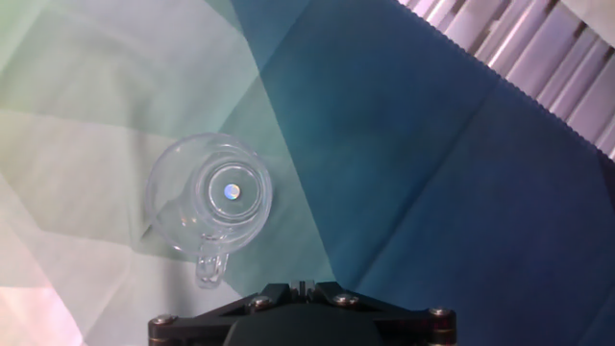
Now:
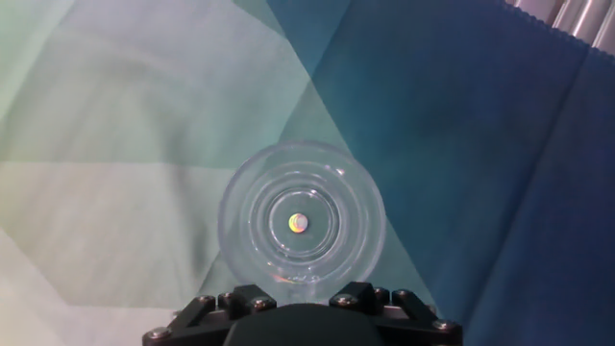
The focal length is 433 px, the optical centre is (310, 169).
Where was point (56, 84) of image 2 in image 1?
[47, 49]
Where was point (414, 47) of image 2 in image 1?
[351, 58]
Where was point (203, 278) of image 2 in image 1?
[149, 224]
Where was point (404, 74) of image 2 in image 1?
[338, 80]
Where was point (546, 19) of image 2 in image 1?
[468, 47]
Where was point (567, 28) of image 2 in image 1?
[485, 57]
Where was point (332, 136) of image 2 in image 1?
[270, 125]
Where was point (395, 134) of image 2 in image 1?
[322, 130]
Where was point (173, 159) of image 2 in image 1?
[136, 125]
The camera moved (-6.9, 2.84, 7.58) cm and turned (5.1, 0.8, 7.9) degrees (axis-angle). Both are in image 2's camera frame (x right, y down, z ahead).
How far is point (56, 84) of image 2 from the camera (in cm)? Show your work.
In image 1: (47, 49)
Lens distortion: small
With the camera's turn undone = (47, 49) rotated by (-5.1, -0.8, -7.9) degrees = (32, 126)
Shift in y = 126 − 84 = 42 px
Pixels from centre = 126 − 169 = -43 px
Depth = (focal length × move down − pixels from centre × move ahead) / shift = (433 × 2.84 − (-43) × 7.58) / 42 = (1229.72 − (-325.94)) / 42 = 1555.66 / 42 = 37.0 cm
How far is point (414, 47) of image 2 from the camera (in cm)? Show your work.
In image 1: (351, 58)
Lens distortion: small
With the camera's turn undone = (351, 58) rotated by (-5.1, -0.8, -7.9) degrees = (331, 94)
Shift in x = 331 − 414 = -83 px
Pixels from centre = 331 − 310 = 21 px
Depth = (focal length × move right − pixels from centre × move ahead) / shift = (433 × (-6.9) − 21 × 7.58) / (-83) = (-2987.7 − 159.18) / (-83) = -3146.88 / (-83) = 37.9 cm
